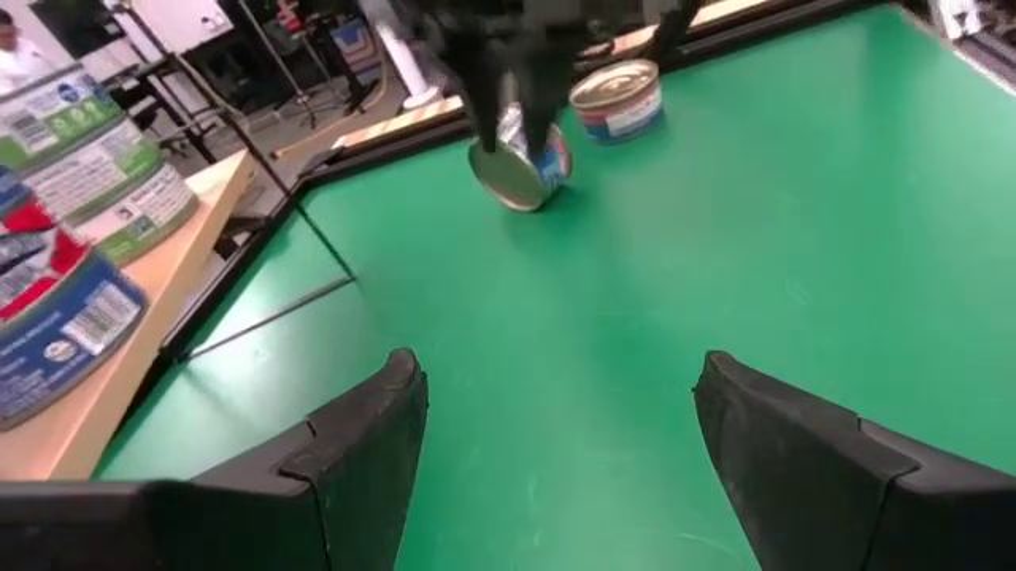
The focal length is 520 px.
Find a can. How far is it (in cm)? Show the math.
Position in the image: (615, 97)
Edges: (581, 119), (660, 85)
Apparent size = sqrt((660 - 581)^2 + (119 - 85)^2) = 86 px
Real size: about 7.8 cm
Depth = focal length * real size / apparent size = 520 * 7.8 / 86 = 47.2 cm
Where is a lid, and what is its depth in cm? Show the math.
Position in the image: (505, 173)
Edges: (475, 142), (539, 206)
Apparent size = sqrt((539 - 475)^2 + (206 - 142)^2) = 91 px
Real size: about 7.7 cm
Depth = focal length * real size / apparent size = 520 * 7.7 / 91 = 44.0 cm
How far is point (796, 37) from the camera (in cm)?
51.1
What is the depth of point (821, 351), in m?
0.259
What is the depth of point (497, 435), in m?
0.300
